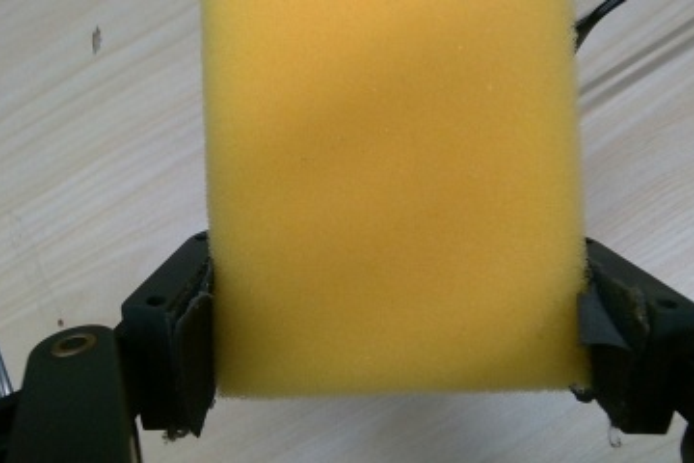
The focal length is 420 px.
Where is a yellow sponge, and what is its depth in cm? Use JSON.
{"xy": [390, 116], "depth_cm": 7.8}
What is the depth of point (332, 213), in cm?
7.8
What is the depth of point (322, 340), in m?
0.08
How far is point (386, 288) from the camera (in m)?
0.08
